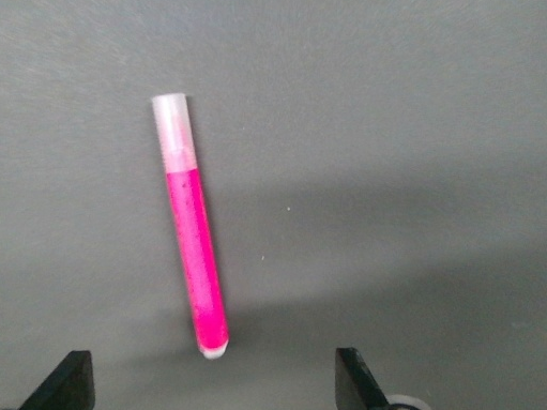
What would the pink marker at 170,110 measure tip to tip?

approx. 5.4 in

